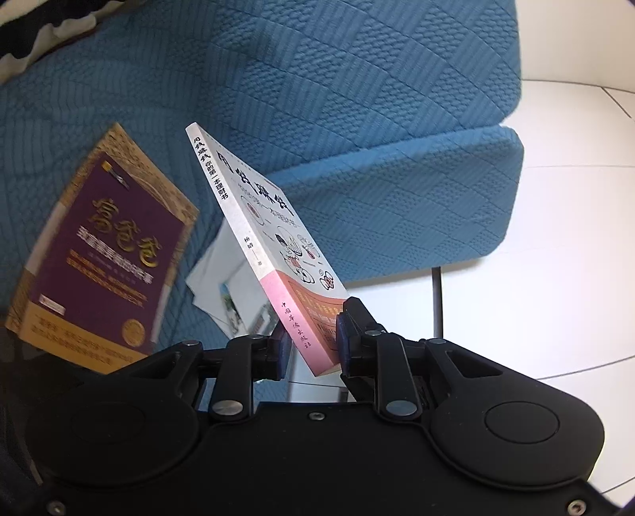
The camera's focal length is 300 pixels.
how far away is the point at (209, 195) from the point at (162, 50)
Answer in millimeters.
around 252 mm

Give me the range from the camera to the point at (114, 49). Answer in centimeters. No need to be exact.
around 25 cm

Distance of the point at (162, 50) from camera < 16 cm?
no

